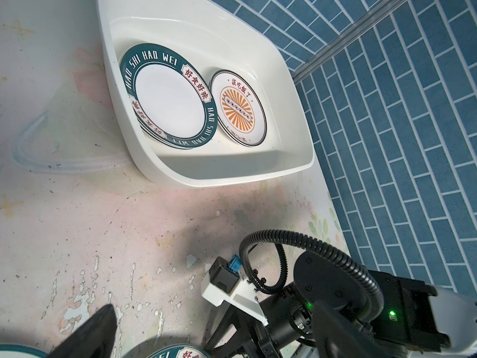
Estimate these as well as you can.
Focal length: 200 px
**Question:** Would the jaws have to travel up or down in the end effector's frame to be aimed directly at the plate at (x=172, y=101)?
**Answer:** up

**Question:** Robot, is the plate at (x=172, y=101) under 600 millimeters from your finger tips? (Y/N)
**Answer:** Y

